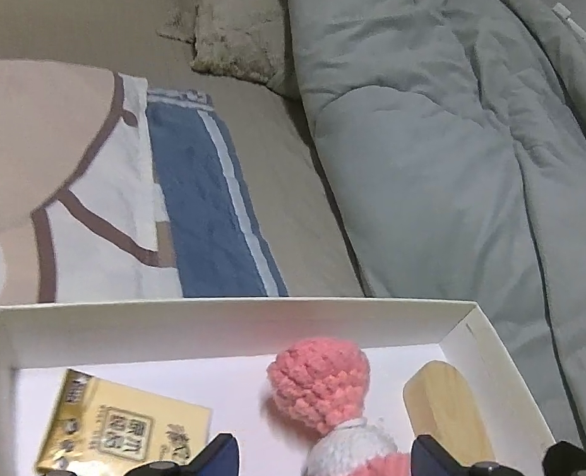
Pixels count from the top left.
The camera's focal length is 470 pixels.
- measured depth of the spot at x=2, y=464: 151 mm
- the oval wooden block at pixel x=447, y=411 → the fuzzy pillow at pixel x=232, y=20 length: 535 mm
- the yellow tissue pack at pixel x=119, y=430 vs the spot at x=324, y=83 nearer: the yellow tissue pack at pixel x=119, y=430
